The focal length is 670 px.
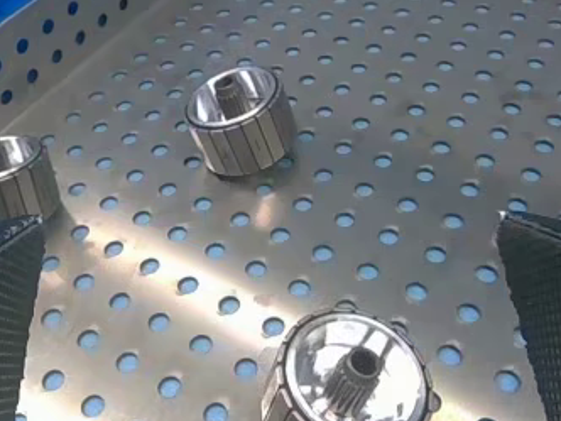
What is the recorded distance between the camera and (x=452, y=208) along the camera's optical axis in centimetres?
25.8

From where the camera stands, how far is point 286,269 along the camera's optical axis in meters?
0.242

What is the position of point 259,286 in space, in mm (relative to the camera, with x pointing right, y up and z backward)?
(-8, -26, -237)

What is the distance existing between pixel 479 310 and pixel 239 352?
79 mm

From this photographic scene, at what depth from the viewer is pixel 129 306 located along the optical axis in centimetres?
23.2

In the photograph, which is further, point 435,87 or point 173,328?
point 435,87

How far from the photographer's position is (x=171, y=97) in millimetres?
315

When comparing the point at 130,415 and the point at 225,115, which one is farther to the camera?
the point at 225,115

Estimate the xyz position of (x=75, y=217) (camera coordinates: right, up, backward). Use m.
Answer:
(-0.083, -0.003, -0.262)

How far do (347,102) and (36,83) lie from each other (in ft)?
0.489

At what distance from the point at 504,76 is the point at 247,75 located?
117 mm

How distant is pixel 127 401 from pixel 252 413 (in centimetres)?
3.9

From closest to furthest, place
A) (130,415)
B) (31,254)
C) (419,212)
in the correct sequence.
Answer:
(31,254) → (130,415) → (419,212)

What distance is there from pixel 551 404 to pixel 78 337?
16.7 cm

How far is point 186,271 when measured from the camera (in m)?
0.242

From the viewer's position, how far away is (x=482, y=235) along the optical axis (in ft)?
0.817

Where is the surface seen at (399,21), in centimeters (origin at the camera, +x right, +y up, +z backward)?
(6.0, 9.7, -34.3)

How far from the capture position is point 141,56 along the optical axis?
0.340m

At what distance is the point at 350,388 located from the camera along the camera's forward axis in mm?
173

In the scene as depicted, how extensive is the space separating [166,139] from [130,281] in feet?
0.252

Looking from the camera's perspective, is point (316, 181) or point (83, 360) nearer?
point (83, 360)

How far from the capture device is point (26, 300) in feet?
0.293

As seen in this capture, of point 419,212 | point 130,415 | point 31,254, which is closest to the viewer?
point 31,254
